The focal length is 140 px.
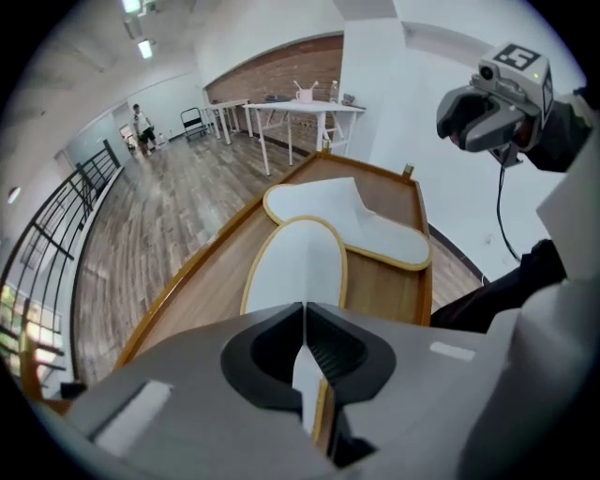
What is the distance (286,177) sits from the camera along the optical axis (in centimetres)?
27.8

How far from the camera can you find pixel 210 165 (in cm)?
174.9

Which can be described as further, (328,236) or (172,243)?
(172,243)

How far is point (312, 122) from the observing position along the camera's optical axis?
1430 mm

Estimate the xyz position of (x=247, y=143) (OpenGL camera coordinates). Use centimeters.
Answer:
(-100.8, 168.2, -224.0)

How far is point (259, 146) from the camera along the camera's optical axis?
211.5 cm

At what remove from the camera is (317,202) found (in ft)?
0.71

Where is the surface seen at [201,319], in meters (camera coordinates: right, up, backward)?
(-0.111, -0.093, -0.123)

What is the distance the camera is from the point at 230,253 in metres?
0.18

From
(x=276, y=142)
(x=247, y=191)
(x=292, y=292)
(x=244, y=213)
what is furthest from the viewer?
(x=276, y=142)

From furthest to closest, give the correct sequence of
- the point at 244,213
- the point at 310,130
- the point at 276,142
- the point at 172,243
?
the point at 276,142, the point at 310,130, the point at 172,243, the point at 244,213

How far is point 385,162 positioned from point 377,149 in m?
0.13

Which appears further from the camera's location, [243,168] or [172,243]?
[243,168]

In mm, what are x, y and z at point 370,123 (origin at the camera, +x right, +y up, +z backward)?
(517, 845, -837)

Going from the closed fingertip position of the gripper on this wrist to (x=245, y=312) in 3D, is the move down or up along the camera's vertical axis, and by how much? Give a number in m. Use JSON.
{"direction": "down", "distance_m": 0.025}

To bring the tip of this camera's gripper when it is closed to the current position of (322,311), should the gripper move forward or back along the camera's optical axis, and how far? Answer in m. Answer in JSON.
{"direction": "back", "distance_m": 0.022}

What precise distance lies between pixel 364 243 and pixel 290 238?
0.10 m

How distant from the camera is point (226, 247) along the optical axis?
0.593 feet

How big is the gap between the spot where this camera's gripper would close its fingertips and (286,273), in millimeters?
42

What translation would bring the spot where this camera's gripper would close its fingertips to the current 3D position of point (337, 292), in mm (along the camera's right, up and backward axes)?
(27, -4, -24)

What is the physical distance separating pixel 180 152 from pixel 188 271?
3835 mm

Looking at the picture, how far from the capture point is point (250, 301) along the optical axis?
5.16 inches

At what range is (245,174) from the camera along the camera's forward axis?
154.5 cm

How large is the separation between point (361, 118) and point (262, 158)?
4.570 ft

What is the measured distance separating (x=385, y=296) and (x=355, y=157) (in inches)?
50.06

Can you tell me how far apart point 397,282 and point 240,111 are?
12.520 ft

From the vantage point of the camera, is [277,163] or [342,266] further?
[277,163]
